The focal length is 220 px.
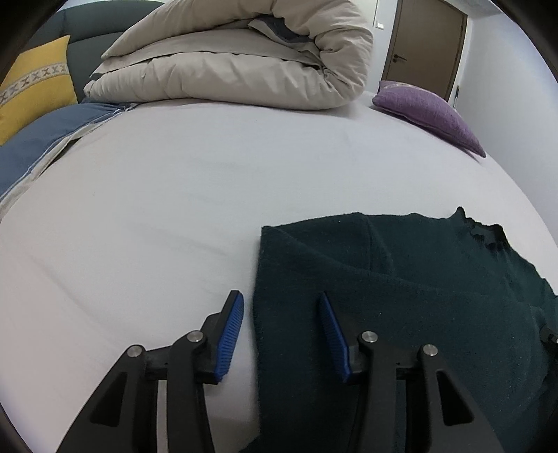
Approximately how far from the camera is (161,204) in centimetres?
16.4

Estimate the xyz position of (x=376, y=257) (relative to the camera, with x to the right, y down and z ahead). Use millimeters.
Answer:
(67, 11, 136)

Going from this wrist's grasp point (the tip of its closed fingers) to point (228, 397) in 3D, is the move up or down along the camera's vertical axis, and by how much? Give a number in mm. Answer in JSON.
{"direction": "down", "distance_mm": 42}

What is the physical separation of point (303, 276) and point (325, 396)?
71 mm

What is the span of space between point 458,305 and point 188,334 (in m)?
0.17

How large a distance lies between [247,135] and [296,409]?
0.967 ft

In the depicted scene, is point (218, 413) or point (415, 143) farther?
point (415, 143)

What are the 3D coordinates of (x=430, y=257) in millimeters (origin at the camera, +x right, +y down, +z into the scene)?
(123, 12, 142)

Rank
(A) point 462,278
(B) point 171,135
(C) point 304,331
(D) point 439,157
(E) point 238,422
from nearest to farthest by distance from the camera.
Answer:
1. (E) point 238,422
2. (C) point 304,331
3. (A) point 462,278
4. (B) point 171,135
5. (D) point 439,157

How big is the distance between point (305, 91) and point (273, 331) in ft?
1.29

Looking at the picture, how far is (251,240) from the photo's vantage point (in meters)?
0.15

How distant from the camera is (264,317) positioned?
110 mm

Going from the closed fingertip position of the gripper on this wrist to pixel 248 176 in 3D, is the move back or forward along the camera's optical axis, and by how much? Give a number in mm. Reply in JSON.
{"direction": "forward", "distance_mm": 66}

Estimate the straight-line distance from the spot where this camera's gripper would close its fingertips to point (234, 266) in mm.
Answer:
34

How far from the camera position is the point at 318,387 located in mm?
88

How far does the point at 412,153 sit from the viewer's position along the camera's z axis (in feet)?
1.00

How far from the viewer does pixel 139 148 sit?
0.765 feet

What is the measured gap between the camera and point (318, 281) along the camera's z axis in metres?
0.12

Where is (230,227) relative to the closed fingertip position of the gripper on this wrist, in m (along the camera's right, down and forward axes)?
(-0.035, -0.046, 0.023)

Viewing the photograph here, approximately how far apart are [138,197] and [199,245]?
0.305ft

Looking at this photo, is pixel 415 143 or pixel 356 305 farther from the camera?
pixel 415 143

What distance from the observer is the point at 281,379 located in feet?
0.30

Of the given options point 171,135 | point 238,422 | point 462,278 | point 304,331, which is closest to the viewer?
point 238,422

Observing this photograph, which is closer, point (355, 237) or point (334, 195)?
point (355, 237)

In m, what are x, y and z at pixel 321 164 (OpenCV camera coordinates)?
(0.047, -0.086, 0.226)

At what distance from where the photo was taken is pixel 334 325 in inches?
3.38

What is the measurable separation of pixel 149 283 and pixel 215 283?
0.04m
